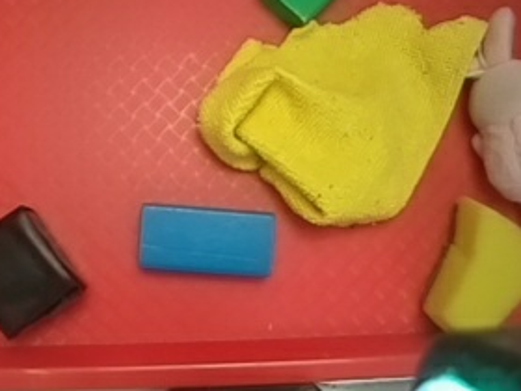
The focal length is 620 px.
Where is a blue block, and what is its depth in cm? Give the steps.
Position in the image: (209, 241)
Endpoints: (141, 236), (274, 246)
Size in the image = sqrt((274 - 141)**2 + (246 - 236)**2) = 133 px
Real size ~ 6.3 cm
Distance = focal length * real size / size in the image = 620 * 6.3 / 133 = 29.4 cm
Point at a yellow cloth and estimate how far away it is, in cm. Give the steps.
Position in the image: (347, 116)
Endpoints: (281, 197), (384, 4)
Size in the image = sqrt((384 - 281)**2 + (197 - 4)**2) = 219 px
Real size ~ 10.8 cm
Distance = focal length * real size / size in the image = 620 * 10.8 / 219 = 30.6 cm
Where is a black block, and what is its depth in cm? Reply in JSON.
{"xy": [15, 272], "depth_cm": 28.1}
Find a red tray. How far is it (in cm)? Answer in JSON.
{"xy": [190, 352], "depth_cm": 28.9}
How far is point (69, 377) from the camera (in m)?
0.280
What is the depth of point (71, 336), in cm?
29.6
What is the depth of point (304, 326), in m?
0.299
